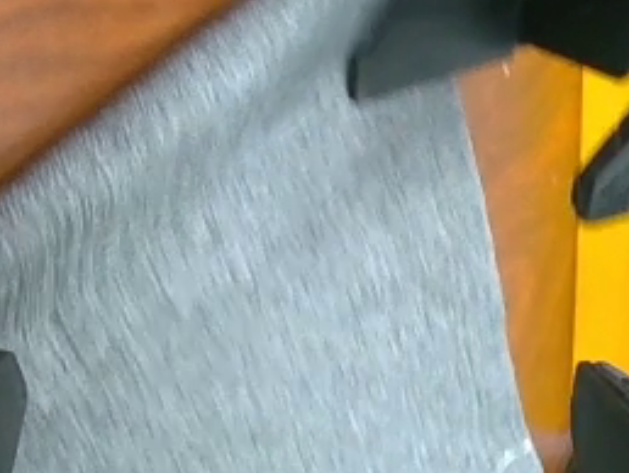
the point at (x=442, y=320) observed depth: 32cm
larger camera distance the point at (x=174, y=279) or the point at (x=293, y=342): the point at (x=293, y=342)
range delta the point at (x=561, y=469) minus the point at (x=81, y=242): 42cm
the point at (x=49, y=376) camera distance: 17cm
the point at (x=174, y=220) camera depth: 20cm
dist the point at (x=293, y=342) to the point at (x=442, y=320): 9cm
